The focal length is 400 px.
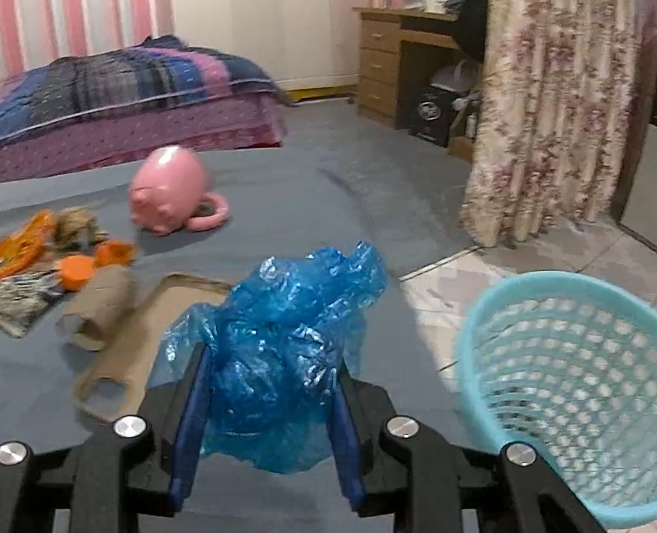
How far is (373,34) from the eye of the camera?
2164mm

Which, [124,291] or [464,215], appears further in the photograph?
[464,215]

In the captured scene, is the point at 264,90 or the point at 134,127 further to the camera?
the point at 264,90

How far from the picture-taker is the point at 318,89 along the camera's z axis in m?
2.878

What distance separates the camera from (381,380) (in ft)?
0.849

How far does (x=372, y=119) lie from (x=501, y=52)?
1624 millimetres

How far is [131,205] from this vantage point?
363 mm

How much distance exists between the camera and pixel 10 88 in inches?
51.85

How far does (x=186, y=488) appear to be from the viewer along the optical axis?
0.226 ft

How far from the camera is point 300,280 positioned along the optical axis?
5.21 inches

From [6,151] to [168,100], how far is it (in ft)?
1.817

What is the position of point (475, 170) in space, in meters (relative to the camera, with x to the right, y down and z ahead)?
(0.452, -0.281, 1.142)

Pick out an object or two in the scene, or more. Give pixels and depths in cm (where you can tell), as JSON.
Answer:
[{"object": "crumpled blue plastic bag", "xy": [281, 340], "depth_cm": 11.9}, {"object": "light blue mesh basket", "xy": [583, 405]}]

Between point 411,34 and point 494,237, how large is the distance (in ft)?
4.448

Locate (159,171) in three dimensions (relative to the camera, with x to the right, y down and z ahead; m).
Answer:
(-0.165, -0.094, 0.365)

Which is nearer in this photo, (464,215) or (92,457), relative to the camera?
(92,457)

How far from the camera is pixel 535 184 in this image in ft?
3.771

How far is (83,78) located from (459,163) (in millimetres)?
1719
